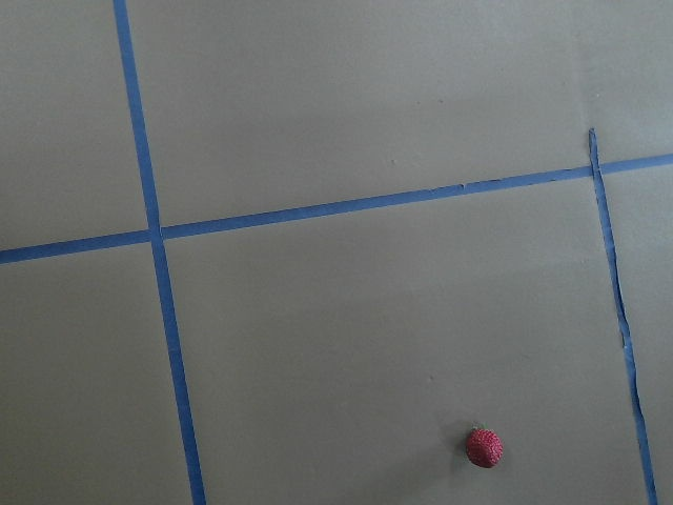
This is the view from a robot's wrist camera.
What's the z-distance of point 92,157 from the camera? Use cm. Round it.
The camera is 39 cm from point 92,157.
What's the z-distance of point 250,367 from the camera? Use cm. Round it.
The camera is 40 cm from point 250,367.
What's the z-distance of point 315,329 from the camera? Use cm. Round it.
The camera is 41 cm from point 315,329.
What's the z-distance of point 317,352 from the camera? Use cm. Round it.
The camera is 41 cm from point 317,352.
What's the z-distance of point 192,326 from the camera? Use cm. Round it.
The camera is 39 cm from point 192,326.
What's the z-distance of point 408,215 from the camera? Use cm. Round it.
The camera is 43 cm from point 408,215.
